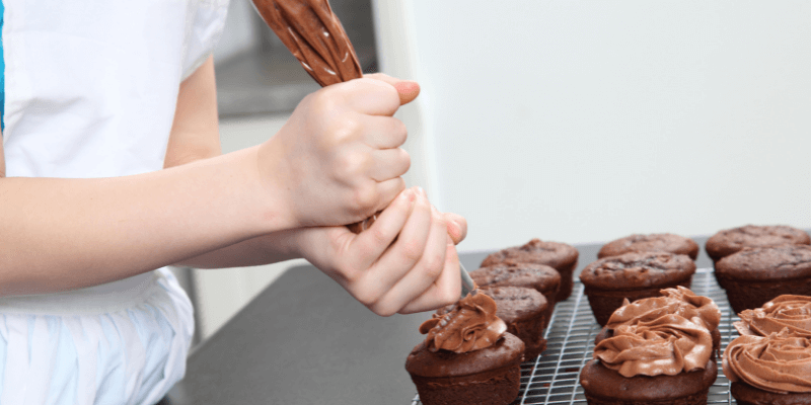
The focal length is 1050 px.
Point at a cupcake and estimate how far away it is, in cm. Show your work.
Pixel: (667, 307)
Endpoints: (611, 315), (720, 311)
Size in pixels = √((720 − 611)² + (315 − 311)²) = 109 px
Real size ≈ 6.0 cm
Distance from the camera = focal length × real size / size in pixels = 1050 × 6.0 / 109 = 57.8 cm
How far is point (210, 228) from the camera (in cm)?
40.7
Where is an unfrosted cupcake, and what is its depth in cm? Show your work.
Pixel: (633, 278)
Endpoints: (584, 293), (693, 262)
Size in pixels = √((693 − 584)² + (293 − 262)²) = 113 px
Real size ≈ 7.4 cm
Distance from the camera = focal length × real size / size in pixels = 1050 × 7.4 / 113 = 68.8 cm
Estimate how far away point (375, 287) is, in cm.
41.9
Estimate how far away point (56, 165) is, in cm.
48.5
